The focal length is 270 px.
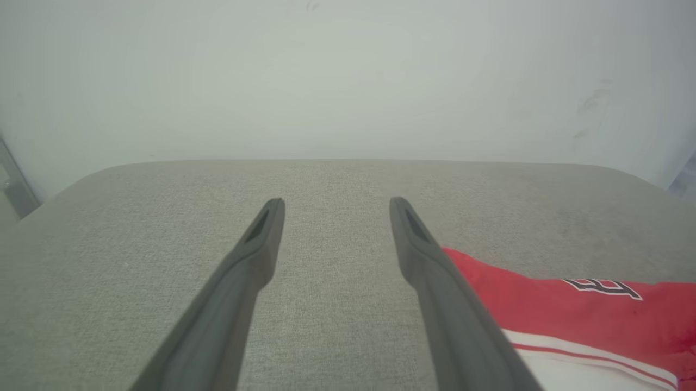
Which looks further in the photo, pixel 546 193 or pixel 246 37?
pixel 246 37

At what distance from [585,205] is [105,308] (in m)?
0.60

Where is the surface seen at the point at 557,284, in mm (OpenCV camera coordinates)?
(202, 95, 249)

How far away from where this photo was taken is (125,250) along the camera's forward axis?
0.27 m

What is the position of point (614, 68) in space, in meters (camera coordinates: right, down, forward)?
(0.673, -0.296, 0.633)

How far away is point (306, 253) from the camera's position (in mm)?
278

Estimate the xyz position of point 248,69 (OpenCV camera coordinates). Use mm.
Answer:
(-206, -246, 558)

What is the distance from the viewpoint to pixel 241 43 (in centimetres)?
53.3

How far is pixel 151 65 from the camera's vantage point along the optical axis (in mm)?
536

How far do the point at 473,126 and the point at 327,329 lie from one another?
2.078 ft

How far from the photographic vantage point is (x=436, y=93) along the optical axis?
624mm

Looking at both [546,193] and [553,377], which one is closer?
[553,377]

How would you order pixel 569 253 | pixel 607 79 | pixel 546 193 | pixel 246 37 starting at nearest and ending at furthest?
1. pixel 569 253
2. pixel 546 193
3. pixel 246 37
4. pixel 607 79

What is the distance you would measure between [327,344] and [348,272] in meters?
0.07

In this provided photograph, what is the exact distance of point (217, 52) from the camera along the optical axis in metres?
0.54

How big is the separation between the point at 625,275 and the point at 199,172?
22.59 inches

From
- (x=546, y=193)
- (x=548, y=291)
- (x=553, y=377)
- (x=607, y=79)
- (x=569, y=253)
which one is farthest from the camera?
(x=607, y=79)

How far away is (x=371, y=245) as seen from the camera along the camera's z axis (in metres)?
0.29

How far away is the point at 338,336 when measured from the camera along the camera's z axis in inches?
8.18

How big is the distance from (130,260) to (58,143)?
23.46 inches

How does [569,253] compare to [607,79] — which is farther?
[607,79]

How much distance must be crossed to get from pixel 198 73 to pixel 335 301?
55.3cm

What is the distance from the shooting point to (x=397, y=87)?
23.91 inches
